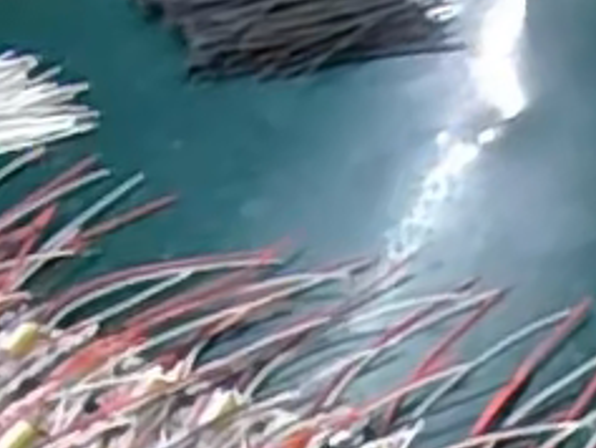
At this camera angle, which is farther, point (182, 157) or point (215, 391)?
point (182, 157)

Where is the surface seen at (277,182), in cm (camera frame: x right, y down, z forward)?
(-0.7, -1.4, 49.6)

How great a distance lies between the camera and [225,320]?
43.1 cm

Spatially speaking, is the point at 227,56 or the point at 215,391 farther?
the point at 227,56

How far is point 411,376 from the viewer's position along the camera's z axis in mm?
414

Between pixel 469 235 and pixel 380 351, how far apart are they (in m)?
0.06

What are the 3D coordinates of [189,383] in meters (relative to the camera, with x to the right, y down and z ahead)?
(-0.031, 0.045, 0.403)

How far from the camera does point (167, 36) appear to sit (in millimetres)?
556

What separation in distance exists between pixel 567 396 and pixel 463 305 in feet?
0.15

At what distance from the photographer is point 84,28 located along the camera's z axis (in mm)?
566

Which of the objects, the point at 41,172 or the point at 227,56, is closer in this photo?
the point at 41,172

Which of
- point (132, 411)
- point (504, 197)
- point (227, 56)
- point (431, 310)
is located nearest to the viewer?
point (132, 411)

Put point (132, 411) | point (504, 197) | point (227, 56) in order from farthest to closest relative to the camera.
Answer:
1. point (227, 56)
2. point (504, 197)
3. point (132, 411)

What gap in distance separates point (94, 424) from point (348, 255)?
0.11m

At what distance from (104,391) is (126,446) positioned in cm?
2.2

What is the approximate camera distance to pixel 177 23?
0.56 metres

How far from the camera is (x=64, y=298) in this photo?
437 millimetres

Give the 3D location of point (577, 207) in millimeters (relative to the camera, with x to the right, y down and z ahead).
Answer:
(91, -5, 480)

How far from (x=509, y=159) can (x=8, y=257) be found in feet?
0.57

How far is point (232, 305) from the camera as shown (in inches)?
17.17

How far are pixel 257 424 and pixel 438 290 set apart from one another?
81 mm

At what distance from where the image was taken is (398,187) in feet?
1.61

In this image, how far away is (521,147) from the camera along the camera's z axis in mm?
507
